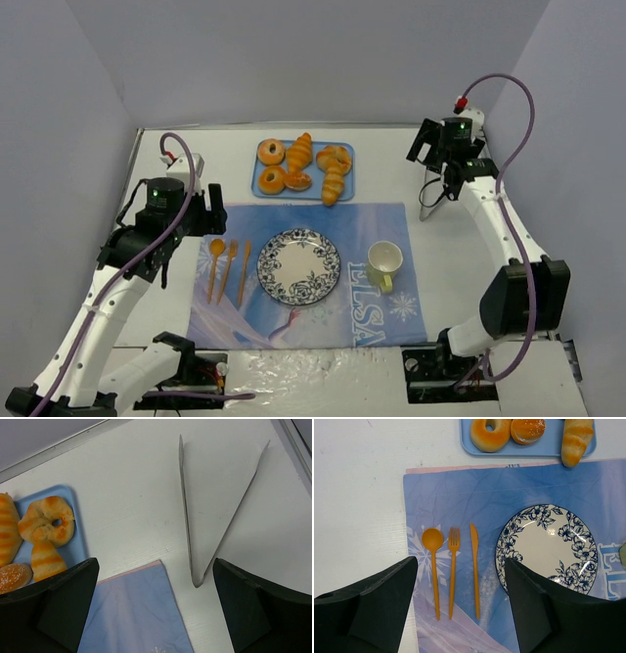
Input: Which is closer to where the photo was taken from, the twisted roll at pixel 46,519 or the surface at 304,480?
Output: The surface at 304,480.
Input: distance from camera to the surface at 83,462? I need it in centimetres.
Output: 41.5 cm.
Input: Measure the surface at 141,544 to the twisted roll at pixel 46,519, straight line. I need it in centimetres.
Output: 19.7 cm.
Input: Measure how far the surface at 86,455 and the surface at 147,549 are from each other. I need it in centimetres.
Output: 24.9 cm.
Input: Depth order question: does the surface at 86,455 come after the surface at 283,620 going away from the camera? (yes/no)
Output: Yes.
